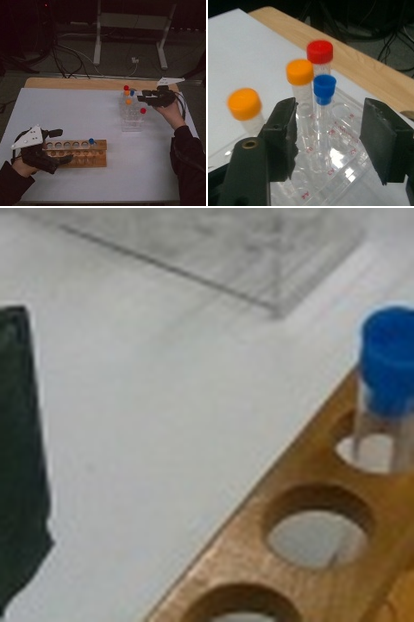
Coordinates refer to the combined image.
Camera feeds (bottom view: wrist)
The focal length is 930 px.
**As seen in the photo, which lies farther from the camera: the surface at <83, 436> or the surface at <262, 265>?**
surface at <262, 265>

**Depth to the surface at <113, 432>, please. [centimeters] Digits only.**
33.7

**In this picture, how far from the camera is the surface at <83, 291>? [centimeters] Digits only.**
39.9

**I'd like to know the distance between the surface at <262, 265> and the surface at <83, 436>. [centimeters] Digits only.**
11.4

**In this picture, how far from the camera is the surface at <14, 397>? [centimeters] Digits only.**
8.9

